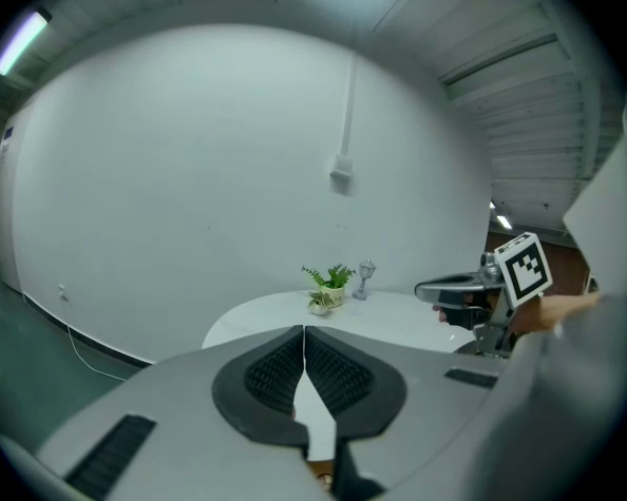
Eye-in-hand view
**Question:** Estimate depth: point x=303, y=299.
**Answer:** About 65.1 cm.

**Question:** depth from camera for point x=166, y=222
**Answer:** It's about 52.4 cm away.

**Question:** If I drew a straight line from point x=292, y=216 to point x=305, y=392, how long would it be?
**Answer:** It comes to 61.0 cm.

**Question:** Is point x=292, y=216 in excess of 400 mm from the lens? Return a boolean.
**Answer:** true

